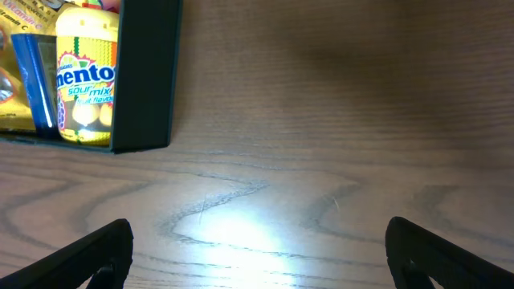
- wrist view, how much up or down to line the jaws with the blue Oreo pack at [34, 45]?
(A) up: 6cm
(B) down: 6cm
- A
- Quick one: lateral offset from the jaws to the blue Oreo pack at [34, 45]?
(A) right: 16cm
(B) left: 16cm
- B
- What is the depth gap between the gripper fingertips and the blue Oreo pack at [34, 45], along the approach direction only?
(A) 13cm
(B) 26cm
(C) 18cm
- A
